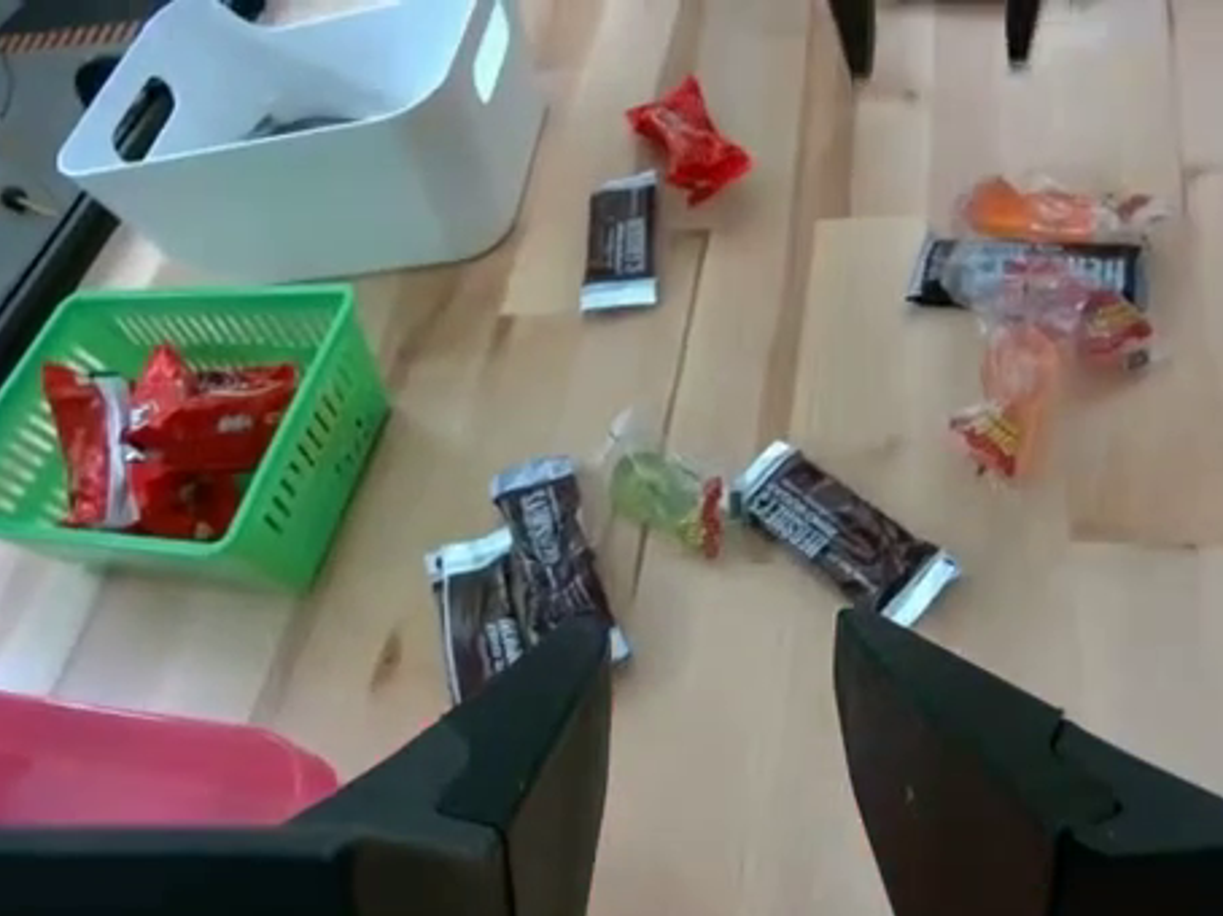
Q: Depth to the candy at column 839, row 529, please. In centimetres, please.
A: In camera coordinates, the candy at column 839, row 529 has a depth of 27.1 centimetres.
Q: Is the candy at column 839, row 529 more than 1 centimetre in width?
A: Yes.
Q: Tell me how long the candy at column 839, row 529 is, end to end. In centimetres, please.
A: The real-world length of the candy at column 839, row 529 comes to approximately 7.3 centimetres.
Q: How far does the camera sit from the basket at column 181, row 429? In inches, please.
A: The camera is separated from the basket at column 181, row 429 by 12.0 inches.
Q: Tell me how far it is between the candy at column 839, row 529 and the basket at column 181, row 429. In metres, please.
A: Measured in 3D, the distance from the candy at column 839, row 529 to the basket at column 181, row 429 is 0.228 metres.
